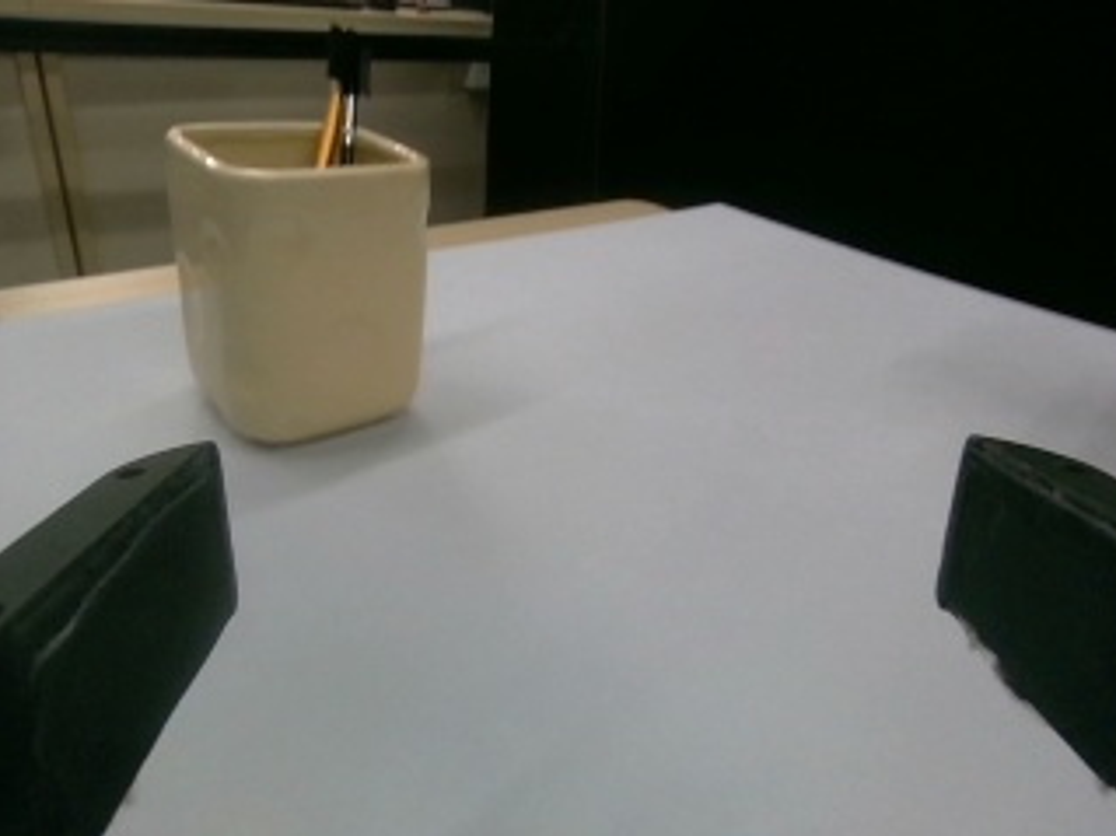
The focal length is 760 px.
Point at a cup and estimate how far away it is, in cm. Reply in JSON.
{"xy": [295, 236], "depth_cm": 25.8}
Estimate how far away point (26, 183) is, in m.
1.25
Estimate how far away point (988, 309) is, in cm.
53.9
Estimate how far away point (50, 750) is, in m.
0.06
